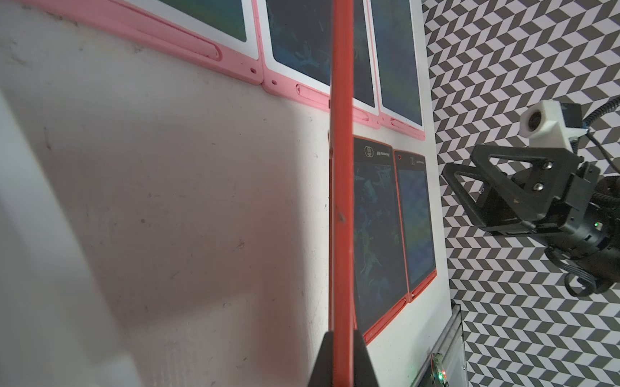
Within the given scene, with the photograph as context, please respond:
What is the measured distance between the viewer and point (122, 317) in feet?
0.389

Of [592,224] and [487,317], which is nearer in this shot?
[592,224]

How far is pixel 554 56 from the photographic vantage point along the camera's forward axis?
50.3cm

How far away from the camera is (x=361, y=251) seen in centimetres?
28.7

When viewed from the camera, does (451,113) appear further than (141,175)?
Yes

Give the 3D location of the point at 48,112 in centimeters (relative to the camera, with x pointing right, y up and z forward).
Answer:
(-11.1, 3.2, 10.8)

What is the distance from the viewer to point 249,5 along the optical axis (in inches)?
7.61

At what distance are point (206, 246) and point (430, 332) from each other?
1.573 ft

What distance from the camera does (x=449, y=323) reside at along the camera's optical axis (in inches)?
21.97

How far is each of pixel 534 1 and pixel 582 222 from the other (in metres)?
0.541

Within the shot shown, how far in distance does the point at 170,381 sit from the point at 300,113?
0.204 metres

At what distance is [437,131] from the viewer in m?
0.659

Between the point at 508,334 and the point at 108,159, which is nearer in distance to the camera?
the point at 108,159

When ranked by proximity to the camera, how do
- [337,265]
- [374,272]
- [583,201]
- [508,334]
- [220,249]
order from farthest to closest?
[508,334], [374,272], [583,201], [220,249], [337,265]

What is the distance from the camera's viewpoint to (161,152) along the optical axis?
0.144 metres

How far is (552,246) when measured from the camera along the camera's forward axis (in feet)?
0.834

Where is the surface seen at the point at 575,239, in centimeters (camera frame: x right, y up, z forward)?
(26.4, -4.3, 22.9)

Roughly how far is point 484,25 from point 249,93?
26.28 inches

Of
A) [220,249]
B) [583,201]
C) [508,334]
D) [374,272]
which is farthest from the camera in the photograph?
[508,334]

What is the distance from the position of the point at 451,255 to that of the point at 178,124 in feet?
2.331

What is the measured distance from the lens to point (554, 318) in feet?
1.661

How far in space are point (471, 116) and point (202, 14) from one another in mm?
654

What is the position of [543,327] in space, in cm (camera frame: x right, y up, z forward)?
(53.2, -28.6, 52.0)
